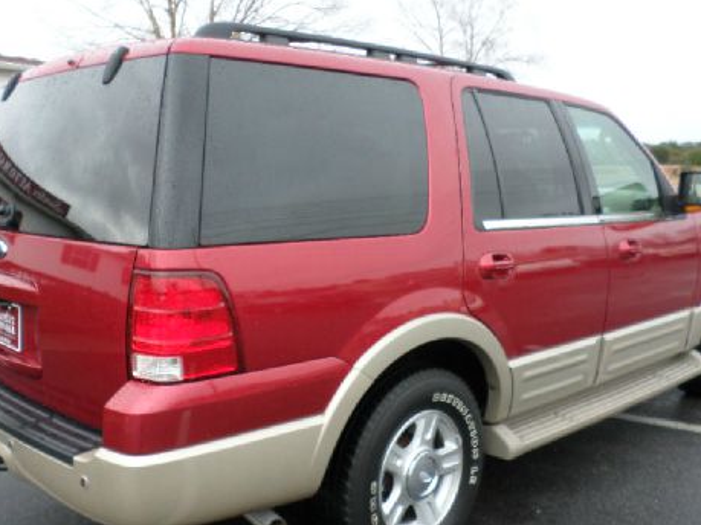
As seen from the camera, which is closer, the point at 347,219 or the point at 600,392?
the point at 347,219

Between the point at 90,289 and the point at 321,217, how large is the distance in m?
0.76

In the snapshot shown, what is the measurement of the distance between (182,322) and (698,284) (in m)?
3.33

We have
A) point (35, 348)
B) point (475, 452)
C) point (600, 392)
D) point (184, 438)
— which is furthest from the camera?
point (600, 392)

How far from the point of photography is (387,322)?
101 inches

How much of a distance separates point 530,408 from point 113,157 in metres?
2.05

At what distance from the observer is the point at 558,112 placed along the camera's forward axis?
3.64 meters

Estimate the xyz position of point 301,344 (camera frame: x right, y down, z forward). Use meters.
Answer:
(-0.15, 0.26, 2.33)

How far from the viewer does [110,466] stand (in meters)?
2.08

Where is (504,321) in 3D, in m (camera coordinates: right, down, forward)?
(0.61, 0.24, 3.03)

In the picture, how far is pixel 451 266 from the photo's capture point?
2791 millimetres

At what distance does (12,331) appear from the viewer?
102 inches

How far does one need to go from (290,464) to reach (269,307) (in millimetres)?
508

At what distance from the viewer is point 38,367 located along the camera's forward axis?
248 cm

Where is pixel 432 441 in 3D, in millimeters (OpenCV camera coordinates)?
(316, 691, 2896)

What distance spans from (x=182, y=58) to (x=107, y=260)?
2.10 ft

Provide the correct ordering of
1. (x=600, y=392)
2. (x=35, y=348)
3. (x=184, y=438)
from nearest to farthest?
(x=184, y=438) → (x=35, y=348) → (x=600, y=392)

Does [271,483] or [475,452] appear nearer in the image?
[271,483]

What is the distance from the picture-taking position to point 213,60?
229cm

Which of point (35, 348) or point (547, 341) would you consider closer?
point (35, 348)

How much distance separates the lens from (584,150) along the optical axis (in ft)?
12.1

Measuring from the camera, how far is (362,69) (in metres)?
2.74

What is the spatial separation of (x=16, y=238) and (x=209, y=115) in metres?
0.87
